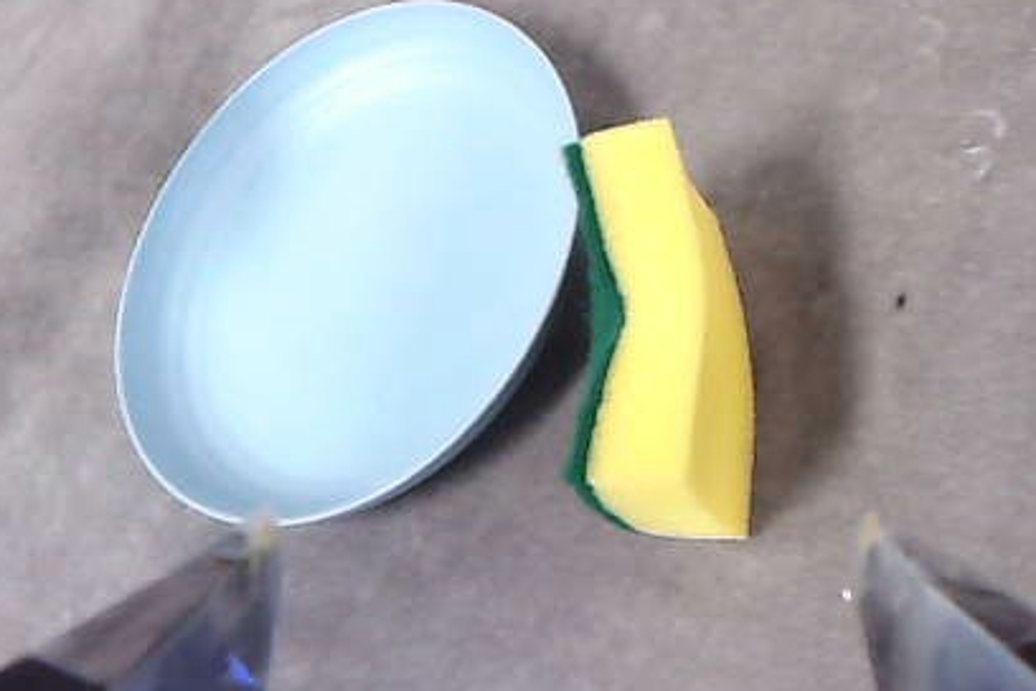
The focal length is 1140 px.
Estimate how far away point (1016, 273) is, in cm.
30.8
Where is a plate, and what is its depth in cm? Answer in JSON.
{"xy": [346, 268], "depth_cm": 42.8}
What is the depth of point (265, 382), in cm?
42.6
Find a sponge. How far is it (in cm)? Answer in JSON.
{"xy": [664, 448], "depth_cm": 27.0}
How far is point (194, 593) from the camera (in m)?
0.095
